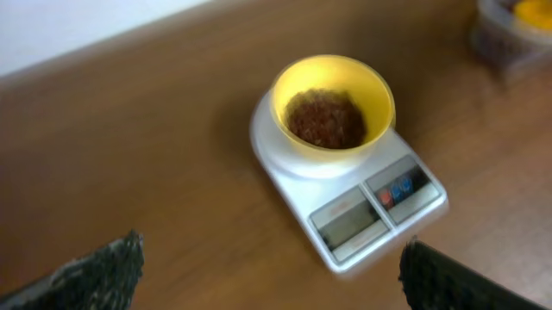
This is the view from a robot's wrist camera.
Going by the picture from the wrist, should the gripper shift up or shift down to point at the bowl at 332,72? Format: JSON
=> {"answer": "up"}
Relative to where the hand is now, is the scale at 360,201 left or right? Format: JSON
=> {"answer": "right"}
Need the left-right offset of the bowl at 332,72 wrt the fingertips. Use cm. Round it. Format: JSON Use signs: + is right.
=> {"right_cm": 6}
Need depth of the scale from the camera. Use cm. Round it. Format: JSON
=> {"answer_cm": 29}
